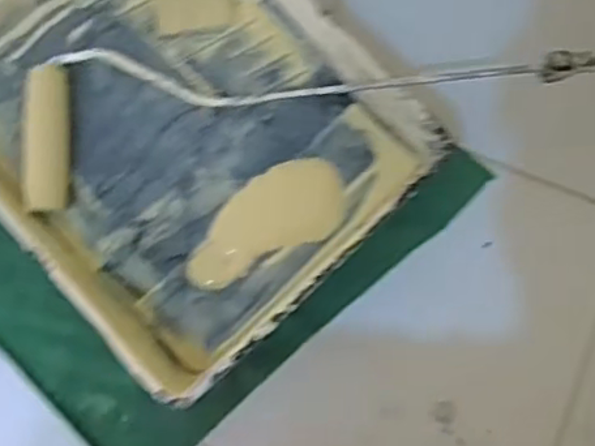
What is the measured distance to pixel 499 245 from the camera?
0.57m

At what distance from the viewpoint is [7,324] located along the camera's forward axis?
60.5 cm

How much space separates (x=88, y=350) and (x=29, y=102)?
0.20m

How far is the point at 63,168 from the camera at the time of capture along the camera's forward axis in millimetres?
574

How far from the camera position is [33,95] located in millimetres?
568

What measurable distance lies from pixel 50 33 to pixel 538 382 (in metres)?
0.48

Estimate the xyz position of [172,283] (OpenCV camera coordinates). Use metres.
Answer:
(-0.101, 0.049, 0.595)

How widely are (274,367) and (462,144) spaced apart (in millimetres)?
236

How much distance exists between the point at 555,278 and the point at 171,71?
1.146 feet

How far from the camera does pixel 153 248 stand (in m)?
0.59

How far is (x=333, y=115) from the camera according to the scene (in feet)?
1.98

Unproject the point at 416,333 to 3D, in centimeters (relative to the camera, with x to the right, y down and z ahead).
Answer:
(9.5, 8.7, 57.7)

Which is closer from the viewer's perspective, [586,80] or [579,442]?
[579,442]

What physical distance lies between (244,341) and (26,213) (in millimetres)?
197

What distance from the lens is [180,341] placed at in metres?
0.58

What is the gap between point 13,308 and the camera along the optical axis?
1.989ft

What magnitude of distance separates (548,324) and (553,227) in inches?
2.97

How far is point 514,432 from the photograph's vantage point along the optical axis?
0.56m

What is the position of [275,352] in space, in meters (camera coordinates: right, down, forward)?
(-0.017, 0.103, 0.585)
